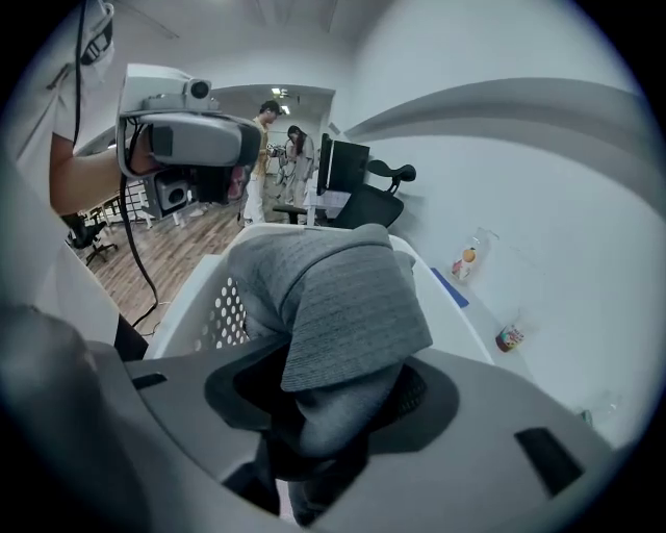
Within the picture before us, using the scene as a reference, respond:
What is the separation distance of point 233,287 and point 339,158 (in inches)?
62.06

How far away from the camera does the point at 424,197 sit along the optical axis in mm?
792

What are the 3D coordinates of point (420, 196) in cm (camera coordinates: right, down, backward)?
(54.3, -39.3, -81.6)

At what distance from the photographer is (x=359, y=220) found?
935 mm

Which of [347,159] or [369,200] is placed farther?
[347,159]

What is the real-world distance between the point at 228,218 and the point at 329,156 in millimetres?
2281

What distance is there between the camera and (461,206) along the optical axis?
0.56 meters

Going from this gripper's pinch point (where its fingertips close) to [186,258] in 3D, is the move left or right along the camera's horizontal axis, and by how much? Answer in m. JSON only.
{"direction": "left", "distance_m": 1.735}

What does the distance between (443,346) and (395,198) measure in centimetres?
78.6

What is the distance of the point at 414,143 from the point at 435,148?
8.49 inches

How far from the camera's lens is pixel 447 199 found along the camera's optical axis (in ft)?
2.06

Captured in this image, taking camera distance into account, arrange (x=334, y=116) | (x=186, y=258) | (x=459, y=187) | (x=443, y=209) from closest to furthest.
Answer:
(x=459, y=187) < (x=443, y=209) < (x=186, y=258) < (x=334, y=116)

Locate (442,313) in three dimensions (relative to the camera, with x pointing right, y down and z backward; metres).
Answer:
(0.130, 0.059, -0.152)

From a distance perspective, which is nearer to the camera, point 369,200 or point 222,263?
point 222,263

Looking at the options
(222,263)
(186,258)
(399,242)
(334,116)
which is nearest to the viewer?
(222,263)

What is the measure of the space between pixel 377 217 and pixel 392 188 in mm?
269

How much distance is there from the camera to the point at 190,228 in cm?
209.3

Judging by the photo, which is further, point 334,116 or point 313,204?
point 334,116

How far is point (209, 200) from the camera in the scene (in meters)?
0.14

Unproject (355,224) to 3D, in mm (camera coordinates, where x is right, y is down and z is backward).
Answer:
(162, -238, -956)

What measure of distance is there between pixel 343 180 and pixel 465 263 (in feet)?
4.46

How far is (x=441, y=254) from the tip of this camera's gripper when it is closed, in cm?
81.8

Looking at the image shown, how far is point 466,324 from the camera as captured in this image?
4.80 inches

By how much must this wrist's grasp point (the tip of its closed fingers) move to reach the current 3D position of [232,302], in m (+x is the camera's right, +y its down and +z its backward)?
(-0.111, -0.004, -0.066)

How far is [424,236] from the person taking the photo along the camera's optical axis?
811mm

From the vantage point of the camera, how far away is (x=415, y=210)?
34.30 inches
